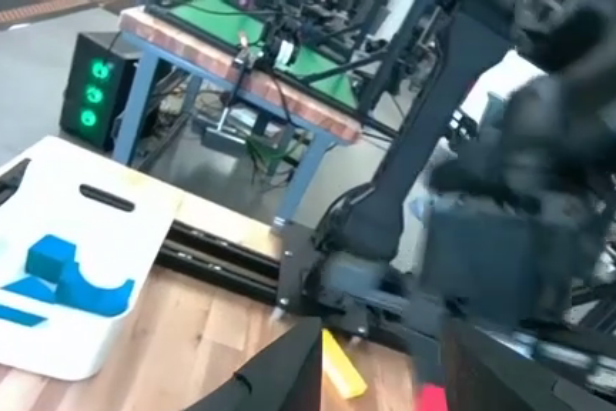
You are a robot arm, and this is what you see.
Q: If I flick the blue block at (50, 254) sideways toward whichever left-or-right border of the image is farthest, does it go left or right?
A: Right.
Q: Name the side of the yellow block at (341, 373) where the blue block at (50, 254) isn't, right or left.
A: Right.
